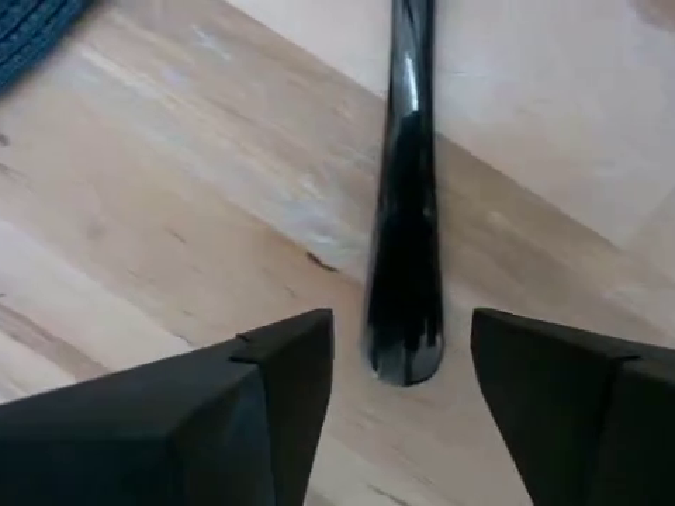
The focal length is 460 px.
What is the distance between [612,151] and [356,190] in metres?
0.064

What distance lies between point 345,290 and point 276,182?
0.115 ft

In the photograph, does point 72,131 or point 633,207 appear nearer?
point 633,207

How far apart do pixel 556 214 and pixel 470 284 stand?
0.028m

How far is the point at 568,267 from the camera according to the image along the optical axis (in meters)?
0.115

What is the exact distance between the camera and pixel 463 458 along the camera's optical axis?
0.430 feet

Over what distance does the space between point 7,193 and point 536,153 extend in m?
0.152

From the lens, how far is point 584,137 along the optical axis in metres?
0.108

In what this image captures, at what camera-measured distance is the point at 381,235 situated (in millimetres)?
121

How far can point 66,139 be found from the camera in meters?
0.137

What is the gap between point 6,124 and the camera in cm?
14.0

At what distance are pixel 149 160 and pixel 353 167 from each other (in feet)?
0.191

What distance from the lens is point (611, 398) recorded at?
0.060 meters

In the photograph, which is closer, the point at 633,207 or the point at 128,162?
the point at 633,207

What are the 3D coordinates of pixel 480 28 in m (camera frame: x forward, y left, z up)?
(0.109, -0.035, 0.054)

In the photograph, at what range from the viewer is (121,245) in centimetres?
14.0

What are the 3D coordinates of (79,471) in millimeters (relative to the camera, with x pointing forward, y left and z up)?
(39, 21, -18)

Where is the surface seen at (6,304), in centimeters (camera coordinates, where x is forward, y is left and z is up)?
(15.2, 10.4, -1.6)

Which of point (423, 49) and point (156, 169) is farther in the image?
point (156, 169)

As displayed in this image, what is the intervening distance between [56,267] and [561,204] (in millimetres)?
147

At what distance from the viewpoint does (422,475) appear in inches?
5.31
